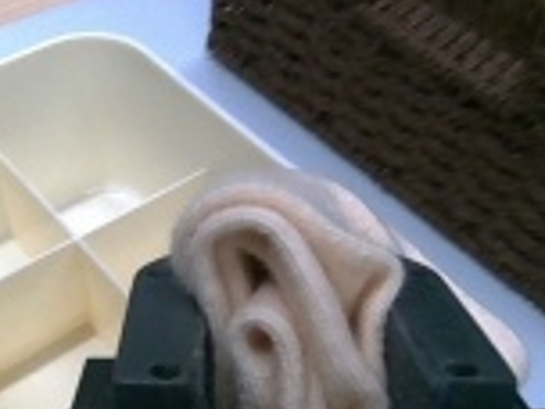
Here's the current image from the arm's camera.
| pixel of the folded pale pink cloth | (295, 364) |
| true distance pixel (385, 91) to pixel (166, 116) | 0.098 m. |
